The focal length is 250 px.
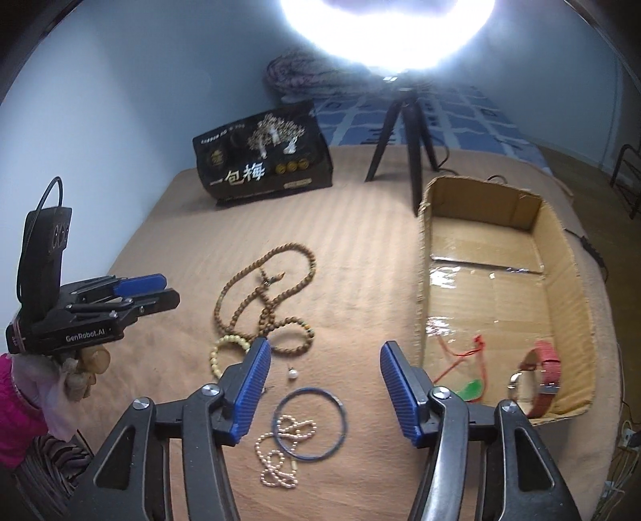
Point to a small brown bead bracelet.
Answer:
[295,337]

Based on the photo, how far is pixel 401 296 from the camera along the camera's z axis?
0.252 meters

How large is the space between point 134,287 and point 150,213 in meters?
0.508

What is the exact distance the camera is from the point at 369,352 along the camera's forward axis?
8.86 inches

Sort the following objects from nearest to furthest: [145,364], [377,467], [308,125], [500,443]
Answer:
1. [500,443]
2. [377,467]
3. [145,364]
4. [308,125]

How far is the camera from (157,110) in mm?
474

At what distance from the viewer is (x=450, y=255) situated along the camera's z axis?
0.257m

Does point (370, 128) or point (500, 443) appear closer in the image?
point (500, 443)

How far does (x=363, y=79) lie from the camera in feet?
2.525

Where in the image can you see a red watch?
[541, 377]

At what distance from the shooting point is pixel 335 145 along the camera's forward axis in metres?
0.529

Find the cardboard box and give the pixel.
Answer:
[569,265]

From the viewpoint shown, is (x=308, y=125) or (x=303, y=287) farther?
(x=308, y=125)

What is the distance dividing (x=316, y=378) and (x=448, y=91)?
1.219 meters

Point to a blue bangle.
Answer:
(309, 425)

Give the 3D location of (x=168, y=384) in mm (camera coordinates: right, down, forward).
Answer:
(-196, 135, 248)

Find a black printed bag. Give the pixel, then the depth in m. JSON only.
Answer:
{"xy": [265, 164], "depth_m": 0.376}

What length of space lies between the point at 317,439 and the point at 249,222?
1.106ft

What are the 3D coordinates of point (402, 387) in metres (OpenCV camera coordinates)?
(0.030, 0.041, 0.083)

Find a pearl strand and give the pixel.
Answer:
(281, 453)

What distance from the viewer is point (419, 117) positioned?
278 mm

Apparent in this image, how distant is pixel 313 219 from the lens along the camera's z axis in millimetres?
359

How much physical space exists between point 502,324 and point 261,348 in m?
0.231
